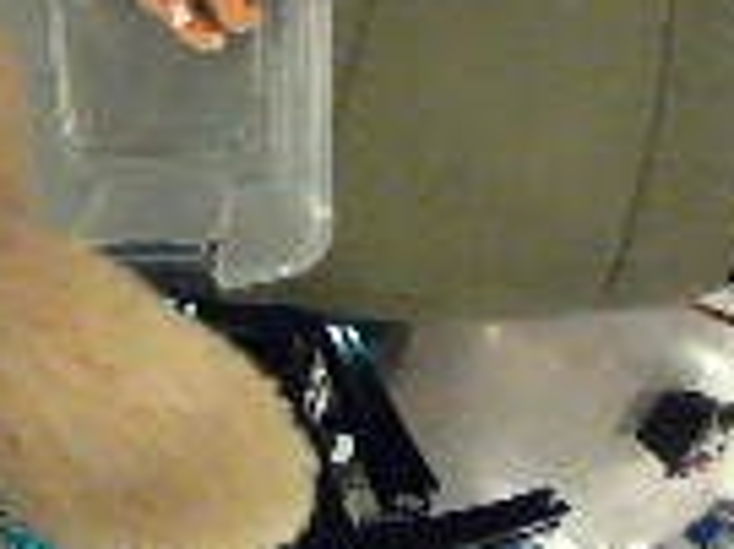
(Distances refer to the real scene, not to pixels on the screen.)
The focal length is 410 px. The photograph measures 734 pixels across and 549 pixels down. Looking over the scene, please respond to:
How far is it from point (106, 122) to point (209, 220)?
0.18 meters

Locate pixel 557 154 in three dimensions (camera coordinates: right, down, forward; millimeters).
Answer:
(282, -155, 558)

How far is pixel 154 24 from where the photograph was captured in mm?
344

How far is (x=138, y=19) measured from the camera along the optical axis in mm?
336

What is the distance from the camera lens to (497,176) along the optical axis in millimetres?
541

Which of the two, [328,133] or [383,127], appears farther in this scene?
[383,127]

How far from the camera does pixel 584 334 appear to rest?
1512 mm

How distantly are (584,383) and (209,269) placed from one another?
67.86 inches

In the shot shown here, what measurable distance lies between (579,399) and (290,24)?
1836 mm

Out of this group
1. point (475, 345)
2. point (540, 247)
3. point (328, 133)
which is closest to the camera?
point (328, 133)

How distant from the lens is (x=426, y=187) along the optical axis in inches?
20.34

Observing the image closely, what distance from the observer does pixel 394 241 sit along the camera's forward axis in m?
0.54

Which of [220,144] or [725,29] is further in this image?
[725,29]

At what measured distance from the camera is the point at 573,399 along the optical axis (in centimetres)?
166.9

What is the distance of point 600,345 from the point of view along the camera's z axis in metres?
1.58

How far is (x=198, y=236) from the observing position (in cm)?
32.8

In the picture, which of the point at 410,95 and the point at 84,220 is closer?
the point at 84,220

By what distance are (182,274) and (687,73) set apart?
877mm

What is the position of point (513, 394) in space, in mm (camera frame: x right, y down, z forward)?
(498, 457, 1508)

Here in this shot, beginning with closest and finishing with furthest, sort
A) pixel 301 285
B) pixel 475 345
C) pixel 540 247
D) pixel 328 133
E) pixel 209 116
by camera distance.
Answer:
pixel 328 133 < pixel 209 116 < pixel 301 285 < pixel 540 247 < pixel 475 345

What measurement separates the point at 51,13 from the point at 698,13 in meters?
1.07

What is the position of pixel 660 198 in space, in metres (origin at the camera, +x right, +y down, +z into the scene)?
(0.557, -0.089, 0.688)

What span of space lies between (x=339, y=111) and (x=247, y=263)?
230 mm
